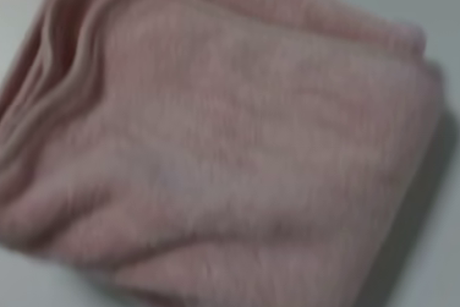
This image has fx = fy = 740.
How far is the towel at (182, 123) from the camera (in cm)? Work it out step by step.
True size ≈ 18.7 cm
Opposite edges: (23, 46), (390, 225)
Size in pixels = √((390 − 23)² + (225 − 46)²) = 408 px
Depth = focal length × true size / size in pixels = 740 × 18.7 / 408 = 33.9 cm
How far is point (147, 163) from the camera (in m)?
0.321
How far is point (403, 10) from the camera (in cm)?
41.2
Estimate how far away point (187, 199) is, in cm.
31.2
